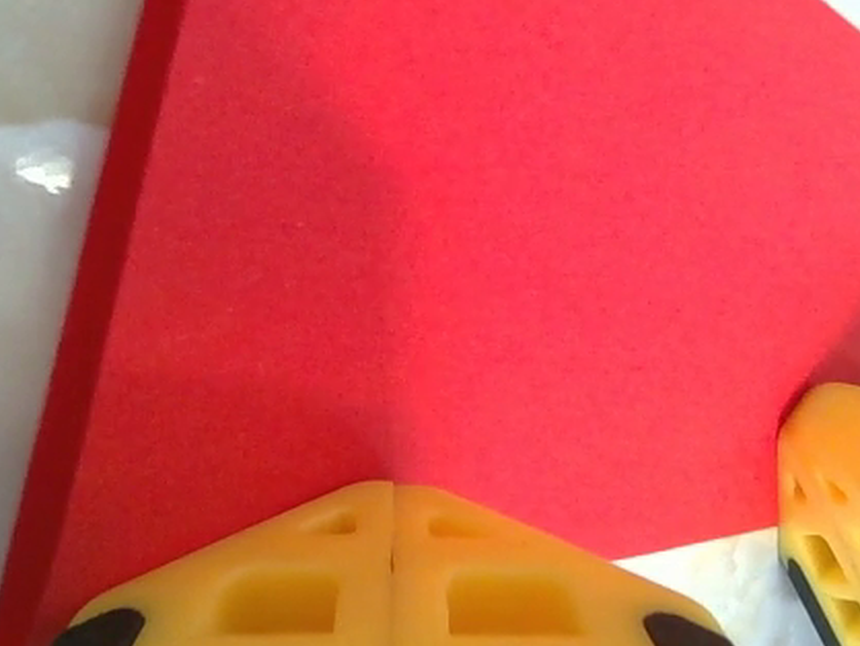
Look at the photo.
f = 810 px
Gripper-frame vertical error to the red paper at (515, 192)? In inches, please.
Up 1.3 inches.
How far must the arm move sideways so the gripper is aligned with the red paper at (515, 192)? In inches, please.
Right 0.6 inches.
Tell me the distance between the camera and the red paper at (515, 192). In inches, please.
3.8 inches.
